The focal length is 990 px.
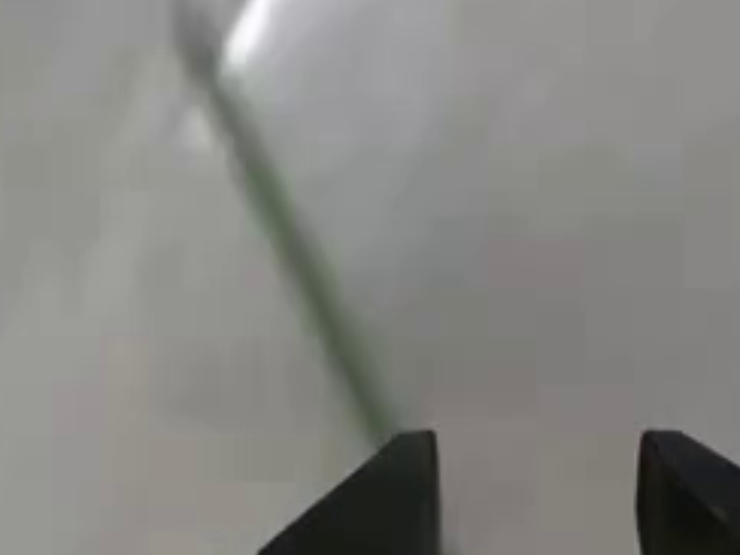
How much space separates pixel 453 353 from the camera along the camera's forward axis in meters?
0.20

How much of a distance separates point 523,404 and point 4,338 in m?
0.11

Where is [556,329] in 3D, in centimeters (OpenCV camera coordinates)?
(3.9, 1.1, 20.2)

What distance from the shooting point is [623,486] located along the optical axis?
205 millimetres

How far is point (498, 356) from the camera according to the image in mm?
202

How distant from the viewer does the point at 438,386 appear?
0.20 m

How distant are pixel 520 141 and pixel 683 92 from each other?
35 millimetres

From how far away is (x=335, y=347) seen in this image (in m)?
0.20

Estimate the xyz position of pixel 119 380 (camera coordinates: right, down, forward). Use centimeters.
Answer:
(-5.0, 2.1, 20.3)

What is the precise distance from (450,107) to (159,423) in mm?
87

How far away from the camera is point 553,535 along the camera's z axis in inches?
8.09

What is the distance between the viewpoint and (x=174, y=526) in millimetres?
205

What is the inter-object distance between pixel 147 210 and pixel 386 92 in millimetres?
53

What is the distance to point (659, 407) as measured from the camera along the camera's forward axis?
203mm

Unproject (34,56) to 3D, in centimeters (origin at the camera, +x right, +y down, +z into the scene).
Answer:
(-6.4, -4.3, 19.7)

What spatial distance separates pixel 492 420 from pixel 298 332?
0.04 meters

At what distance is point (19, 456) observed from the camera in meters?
0.20

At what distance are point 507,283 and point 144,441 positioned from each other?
81 mm
